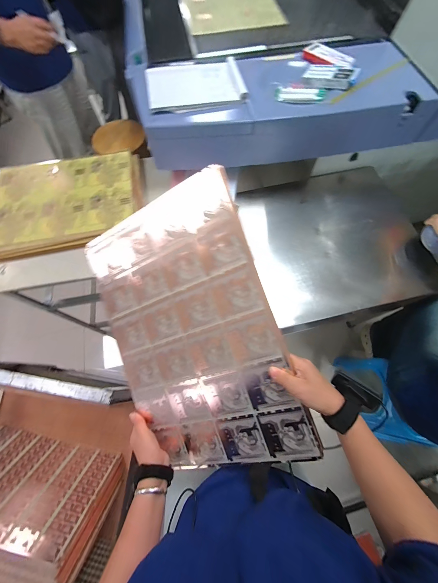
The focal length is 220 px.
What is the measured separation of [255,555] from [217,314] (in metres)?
0.287

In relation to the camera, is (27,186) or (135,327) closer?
(135,327)

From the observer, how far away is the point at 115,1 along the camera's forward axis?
3.507 feet

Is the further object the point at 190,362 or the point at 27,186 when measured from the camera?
the point at 27,186

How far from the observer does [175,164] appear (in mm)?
797

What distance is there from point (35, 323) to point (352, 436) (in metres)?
1.858

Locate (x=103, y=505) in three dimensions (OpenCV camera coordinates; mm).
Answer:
(-379, 703, 731)

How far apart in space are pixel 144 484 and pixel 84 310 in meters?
0.994

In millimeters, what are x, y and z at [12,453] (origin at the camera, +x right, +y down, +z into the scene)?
(-744, 584, 801)

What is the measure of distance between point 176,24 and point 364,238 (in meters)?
1.115

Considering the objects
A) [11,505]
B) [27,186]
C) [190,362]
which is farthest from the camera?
[27,186]

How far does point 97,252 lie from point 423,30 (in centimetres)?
120.9

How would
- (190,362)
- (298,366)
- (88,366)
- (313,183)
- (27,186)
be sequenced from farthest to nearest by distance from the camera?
(88,366), (313,183), (27,186), (190,362), (298,366)

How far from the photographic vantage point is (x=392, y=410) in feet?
2.816

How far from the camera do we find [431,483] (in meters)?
1.081

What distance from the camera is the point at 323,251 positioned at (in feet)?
2.699

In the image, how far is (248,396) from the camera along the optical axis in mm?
396

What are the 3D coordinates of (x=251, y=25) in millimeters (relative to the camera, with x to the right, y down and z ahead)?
(131, -1061, 885)

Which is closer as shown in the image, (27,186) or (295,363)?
(295,363)

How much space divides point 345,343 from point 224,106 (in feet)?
4.261

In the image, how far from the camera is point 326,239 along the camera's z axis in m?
0.846

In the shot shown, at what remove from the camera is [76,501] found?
69.5 centimetres

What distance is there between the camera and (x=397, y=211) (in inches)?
46.33
